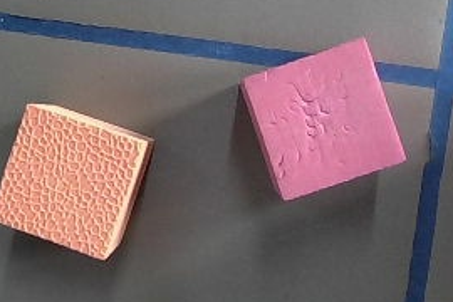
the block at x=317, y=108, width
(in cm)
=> ~6.0 cm
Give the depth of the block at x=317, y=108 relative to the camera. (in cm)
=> ~36.2 cm
